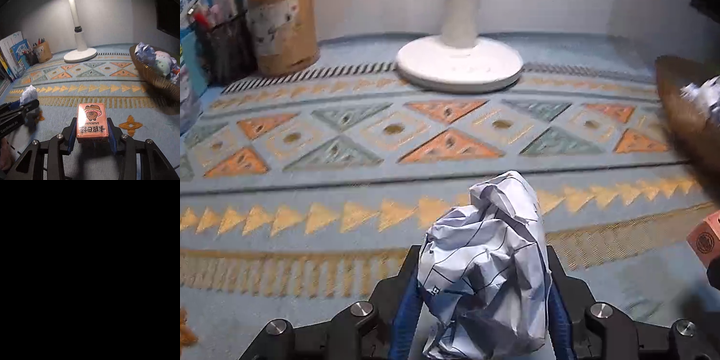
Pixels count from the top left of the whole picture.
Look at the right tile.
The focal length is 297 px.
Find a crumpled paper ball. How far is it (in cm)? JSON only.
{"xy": [490, 270], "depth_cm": 9.0}
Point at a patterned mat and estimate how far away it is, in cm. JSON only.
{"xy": [290, 193], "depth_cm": 19.2}
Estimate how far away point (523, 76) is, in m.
0.36
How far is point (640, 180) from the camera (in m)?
0.24
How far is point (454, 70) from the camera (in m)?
0.32
